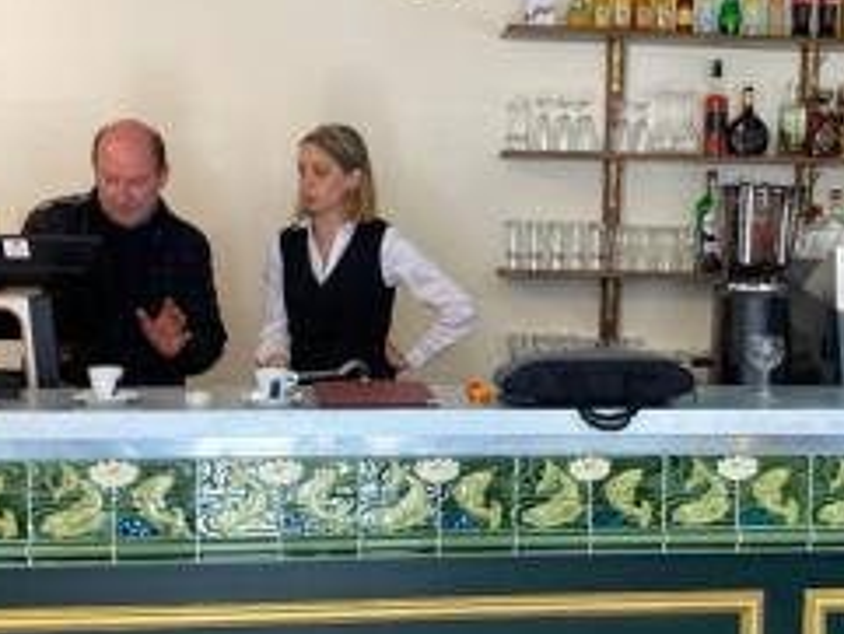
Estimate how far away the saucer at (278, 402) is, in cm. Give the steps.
Opposite edges: (243, 402), (305, 401)
Actual size ≈ 11.1 cm
Apparent size = √((305 - 243)² + (402 - 401)²) = 62 px
Focal length ≈ 1380 px
Distance = focal length · actual size / apparent size = 1380 · 11.1 / 62 = 247.1 cm
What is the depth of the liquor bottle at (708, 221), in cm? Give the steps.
Opposite edges: (708, 171), (705, 273)
Actual size ≈ 33.4 cm
Apparent size = √((708 - 705)² + (273 - 171)²) = 102 px
Distance = focal length · actual size / apparent size = 1380 · 33.4 / 102 = 451.9 cm
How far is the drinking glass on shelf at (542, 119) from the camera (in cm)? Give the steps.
Opposite edges: (543, 95), (542, 151)
Actual size ≈ 18.1 cm
Apparent size = √((543 - 542)² + (151 - 95)²) = 56 px
Distance = focal length · actual size / apparent size = 1380 · 18.1 / 56 = 446.0 cm
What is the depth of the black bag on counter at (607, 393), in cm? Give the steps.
Opposite edges: (495, 387), (695, 387)
Actual size ≈ 35.5 cm
Apparent size = 695 - 495 = 200 px
Distance = focal length · actual size / apparent size = 1380 · 35.5 / 200 = 244.9 cm
